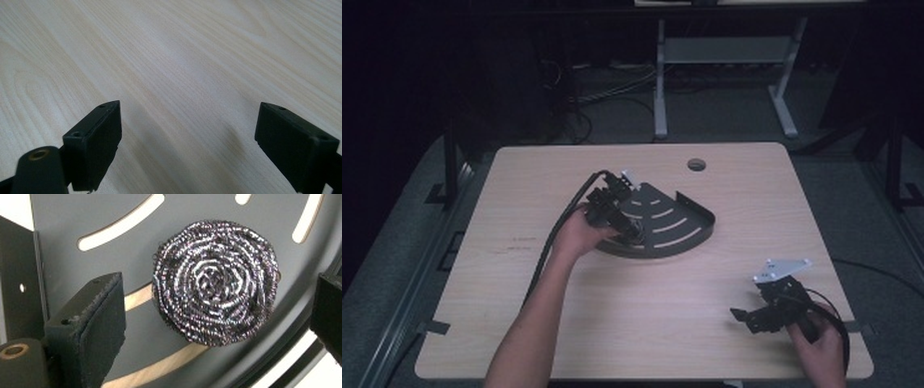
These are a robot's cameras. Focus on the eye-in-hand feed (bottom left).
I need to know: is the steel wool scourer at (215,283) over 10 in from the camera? No.
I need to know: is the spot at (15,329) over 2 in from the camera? Yes.
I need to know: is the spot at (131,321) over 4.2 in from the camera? Yes.
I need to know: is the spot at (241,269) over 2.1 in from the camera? Yes.
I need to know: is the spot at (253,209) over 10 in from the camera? No.
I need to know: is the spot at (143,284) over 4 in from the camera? Yes.
